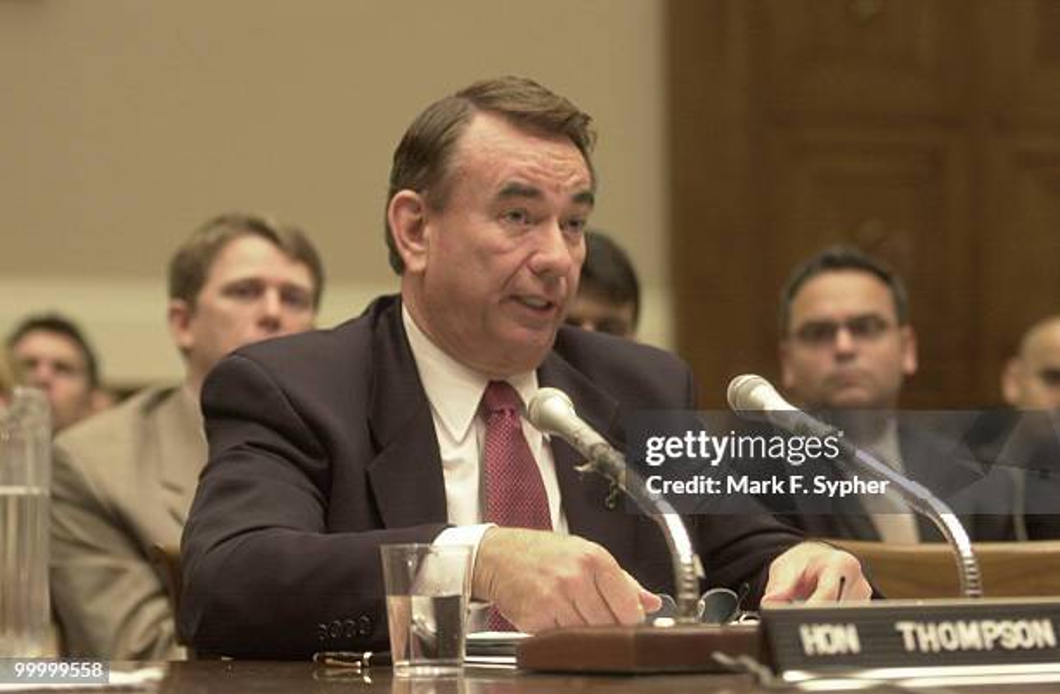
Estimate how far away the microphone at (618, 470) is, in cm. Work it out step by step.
Opposite edges: (536, 390), (699, 606)
Actual size parallel to the image plane ≈ 27.4 cm
Size in pixels = √((699 − 536)² + (606 − 390)²) = 271 px
Focal length ≈ 4230 px
Distance = focal length × actual size / size in pixels = 4230 × 27.4 / 271 = 427.7 cm
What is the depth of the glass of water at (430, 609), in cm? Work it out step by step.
Opposite edges: (424, 543), (424, 675)
Actual size parallel to the image plane ≈ 12.2 cm
Size in pixels = 675 − 543 = 132 px
Distance = focal length × actual size / size in pixels = 4230 × 12.2 / 132 = 391.0 cm
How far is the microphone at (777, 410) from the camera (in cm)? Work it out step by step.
Opposite edges: (726, 393), (841, 434)
Actual size parallel to the image plane ≈ 13.1 cm
Size in pixels = √((841 − 726)² + (434 − 393)²) = 122 px
Distance = focal length × actual size / size in pixels = 4230 × 13.1 / 122 = 454.2 cm
